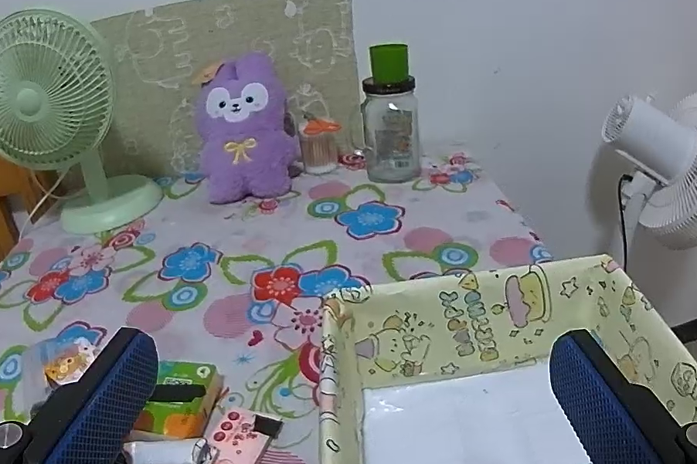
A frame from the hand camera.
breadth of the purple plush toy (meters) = 0.124
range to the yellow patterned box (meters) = 0.300
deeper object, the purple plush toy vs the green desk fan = purple plush toy
